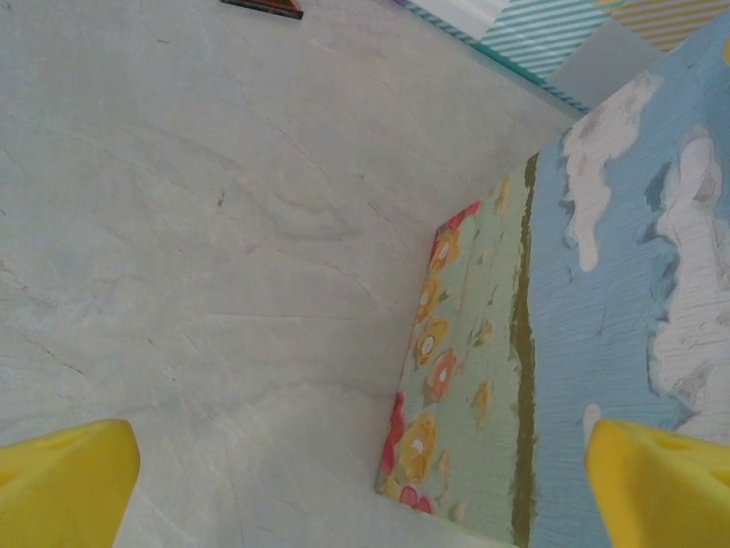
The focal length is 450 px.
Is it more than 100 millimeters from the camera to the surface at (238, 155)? yes
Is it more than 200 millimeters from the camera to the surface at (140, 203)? yes
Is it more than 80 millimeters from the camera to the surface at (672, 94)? yes
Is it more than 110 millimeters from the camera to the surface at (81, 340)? yes
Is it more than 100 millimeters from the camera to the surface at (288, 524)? yes
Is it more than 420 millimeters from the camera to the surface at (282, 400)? no
